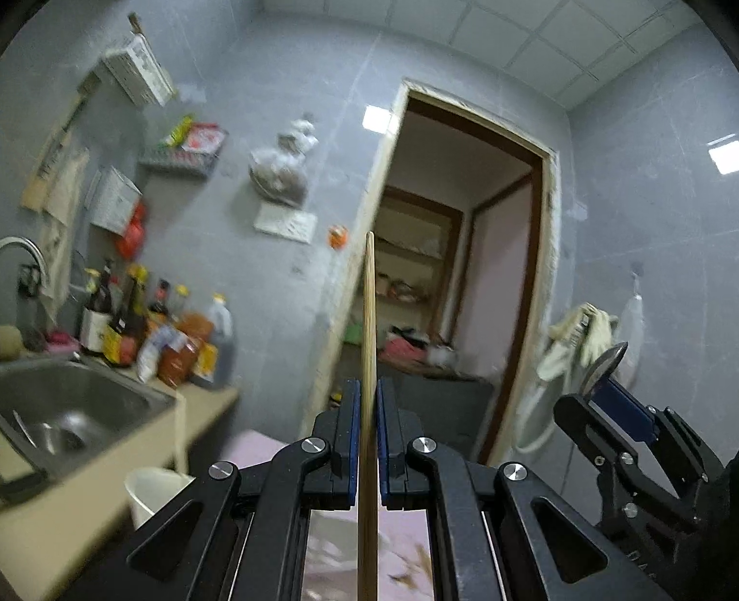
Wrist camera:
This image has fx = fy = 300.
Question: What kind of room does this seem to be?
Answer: A kitchen

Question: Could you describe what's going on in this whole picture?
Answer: A black gripper holds a thin upright stick in the middle of a grey-walled room. To the left are a sink, a counter crowded with bottles, and several holders and bags hanging on the wall. An open doorway leads to another room with shelves, and pale gloves hang on the wall to the right.

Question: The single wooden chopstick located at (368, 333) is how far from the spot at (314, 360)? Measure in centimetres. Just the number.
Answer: 72.2

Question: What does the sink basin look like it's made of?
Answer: Stainless steel

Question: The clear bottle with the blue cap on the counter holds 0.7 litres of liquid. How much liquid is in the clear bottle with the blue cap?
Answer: 0.7 litres

